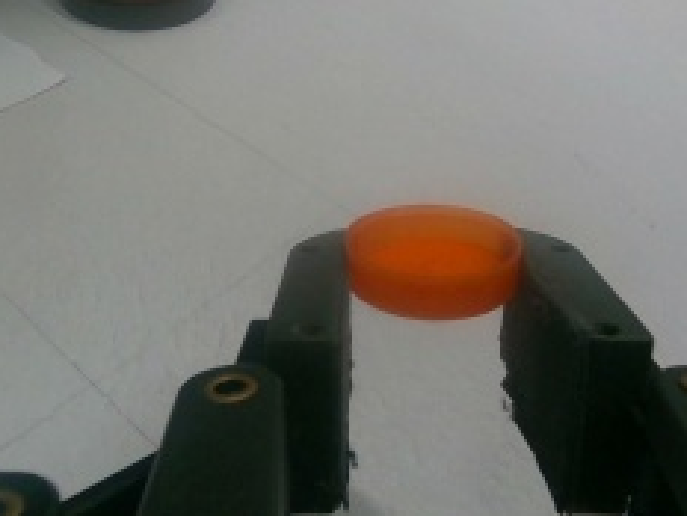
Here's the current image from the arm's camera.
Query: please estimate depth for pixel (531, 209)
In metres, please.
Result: 0.217
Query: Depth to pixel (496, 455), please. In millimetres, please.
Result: 154
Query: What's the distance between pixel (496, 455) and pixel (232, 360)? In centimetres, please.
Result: 7.0
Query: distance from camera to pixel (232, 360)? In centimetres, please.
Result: 16.7
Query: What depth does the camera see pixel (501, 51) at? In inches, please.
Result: 11.4
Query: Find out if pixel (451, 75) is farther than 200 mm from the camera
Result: Yes
